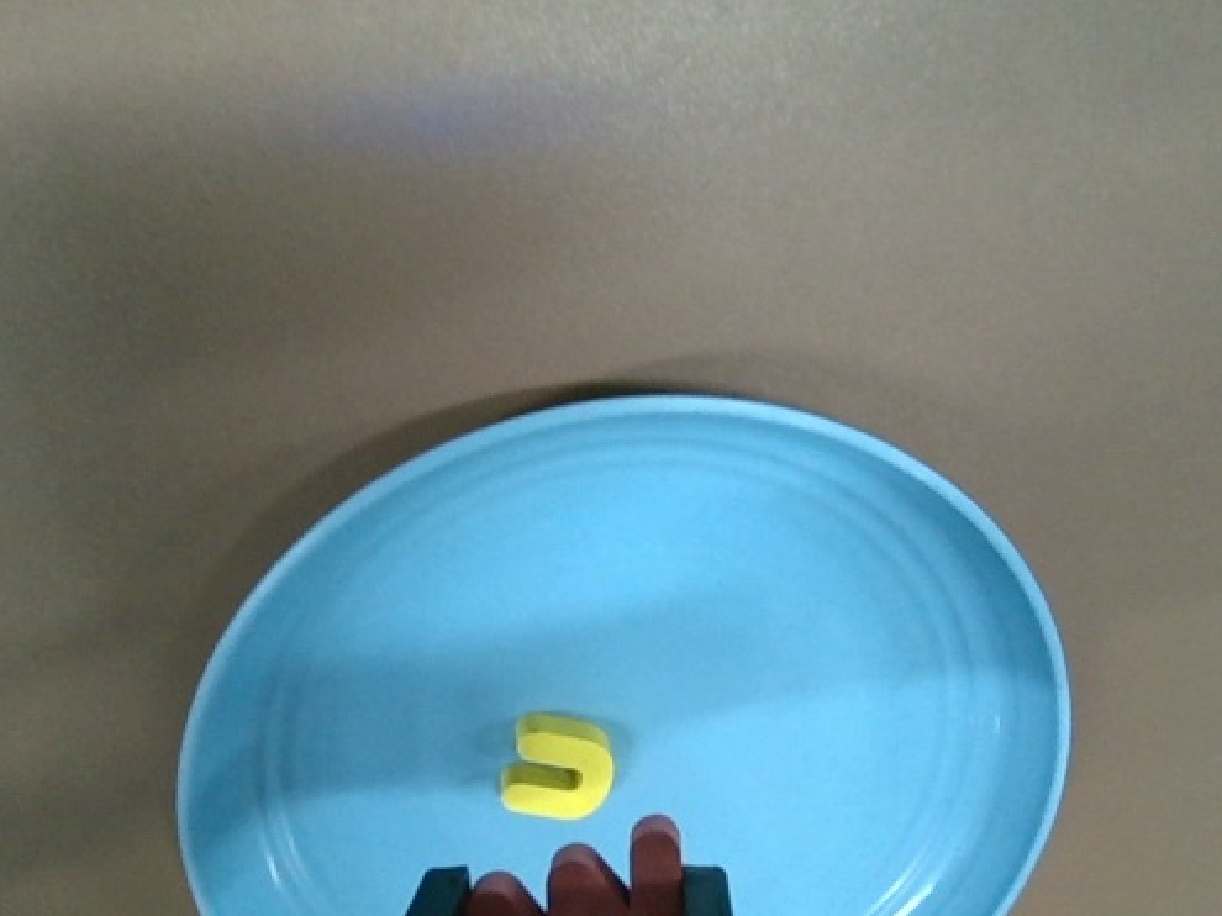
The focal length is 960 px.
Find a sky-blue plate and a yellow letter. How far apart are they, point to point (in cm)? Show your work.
Sky-blue plate: at (830, 608), depth ≈ 21.7 cm
Yellow letter: at (564, 764), depth ≈ 21.9 cm
Offset across the image ≈ 7.0 cm
Depth offset = 21.9 - 21.7 = 0.2 cm
Straight-line distance = √(offset across the image² + depth offset²) = √(7.0² + 0.2²) = 7.0 cm
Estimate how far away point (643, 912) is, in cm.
14.6
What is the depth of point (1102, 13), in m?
0.178
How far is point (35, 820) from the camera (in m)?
0.216
